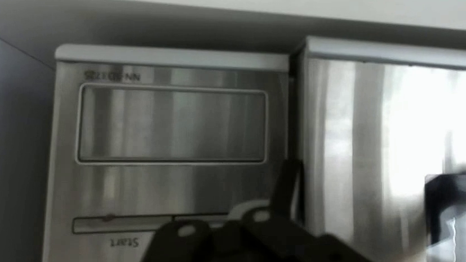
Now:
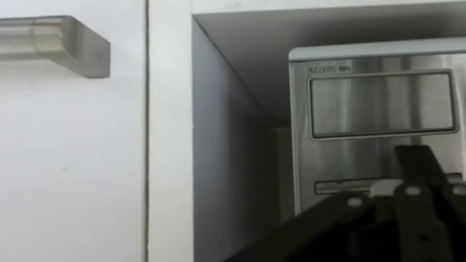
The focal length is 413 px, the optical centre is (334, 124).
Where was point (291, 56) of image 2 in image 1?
[58, 53]
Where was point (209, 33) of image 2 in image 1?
out of view
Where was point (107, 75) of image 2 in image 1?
out of view
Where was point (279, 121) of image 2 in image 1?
hidden
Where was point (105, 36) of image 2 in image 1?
out of view
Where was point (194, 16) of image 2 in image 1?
out of view
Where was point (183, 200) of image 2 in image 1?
out of view
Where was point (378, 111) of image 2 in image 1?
[170, 133]
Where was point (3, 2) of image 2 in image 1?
out of view
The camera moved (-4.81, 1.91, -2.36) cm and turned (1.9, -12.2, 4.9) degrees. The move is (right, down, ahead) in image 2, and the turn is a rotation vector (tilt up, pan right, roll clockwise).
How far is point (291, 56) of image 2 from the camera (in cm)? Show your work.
Match in image 1: (58, 53)
Lens distortion: small
With the camera's turn undone = (58, 53) rotated by (-1.9, 12.2, -4.9) degrees = (168, 92)
Shift in x = 168 - 291 = -123 px
Pixels from centre = 168 - 334 = -166 px
Depth = (focal length · move right - pixels from centre · move ahead) / shift = (413 · (-4.81) - (-166) · (-2.36)) / (-123) = (-1986.53 - 391.76) / (-123) = -2378.29 / (-123) = 19.3 cm
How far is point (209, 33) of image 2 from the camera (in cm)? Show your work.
Match in image 1: out of view, so can't triangulate
Estimated depth ≈ 20.9 cm
